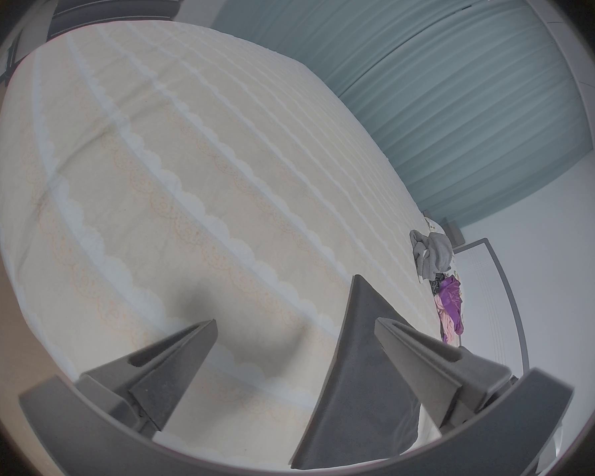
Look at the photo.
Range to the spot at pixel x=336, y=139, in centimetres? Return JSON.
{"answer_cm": 43.4}
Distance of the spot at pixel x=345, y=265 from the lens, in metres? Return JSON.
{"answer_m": 0.230}
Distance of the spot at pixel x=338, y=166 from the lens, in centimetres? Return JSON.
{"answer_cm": 34.9}
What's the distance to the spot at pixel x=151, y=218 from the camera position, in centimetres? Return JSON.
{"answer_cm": 10.2}
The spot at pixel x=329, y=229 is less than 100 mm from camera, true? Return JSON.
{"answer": false}
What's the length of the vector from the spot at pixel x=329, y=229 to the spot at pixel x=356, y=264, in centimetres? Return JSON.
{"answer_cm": 6.8}
